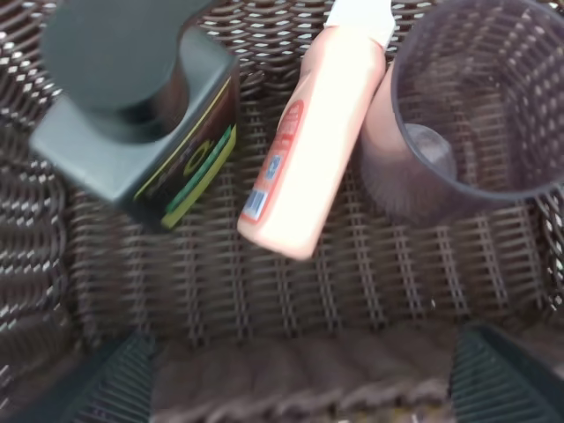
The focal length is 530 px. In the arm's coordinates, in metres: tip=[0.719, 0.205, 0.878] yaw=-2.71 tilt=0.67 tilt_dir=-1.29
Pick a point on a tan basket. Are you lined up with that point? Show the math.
Tan basket: pixel (198, 288)
Going straight down, the gripper lands at: (268, 349)
Offset right in the picture ~ -0.029 m
Offset up in the picture ~ 0.026 m
Picture right, in the arm's axes = (cos(yaw), sin(yaw)) = (cos(-2.71), sin(-2.71)) = (-0.908, -0.418)
Picture up, in the arm's axes = (-sin(yaw), cos(yaw)) = (0.418, -0.908)
Move = offset right * picture right + offset up * picture up = -0.029 * (-0.908, -0.418) + 0.026 * (0.418, -0.908) = (0.037, -0.011) m
Goal = tip + move = (0.719, 0.205) + (0.037, -0.011) = (0.756, 0.194) m
Length of the move = sqrt(0.037**2 + (-0.011)**2) = 0.039 m
Lined up (within 0.02 m)? 0.039 >= 0.02, so no
